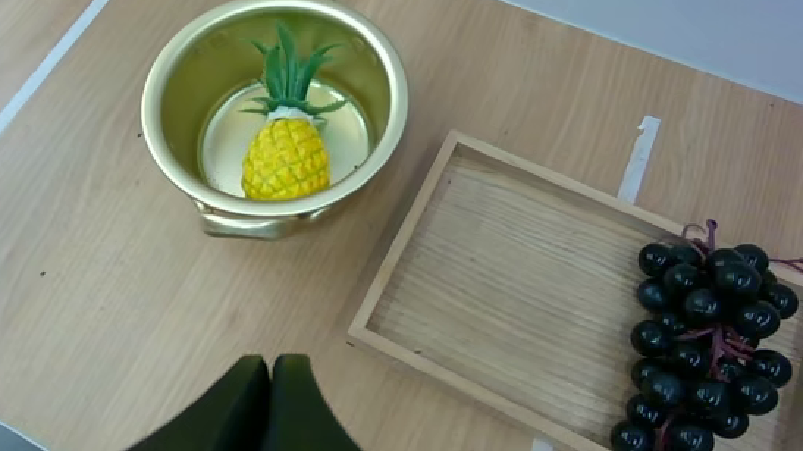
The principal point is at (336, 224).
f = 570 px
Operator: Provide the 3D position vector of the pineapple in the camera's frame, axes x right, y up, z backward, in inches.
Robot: (-1.2, 1.4, -13.7)
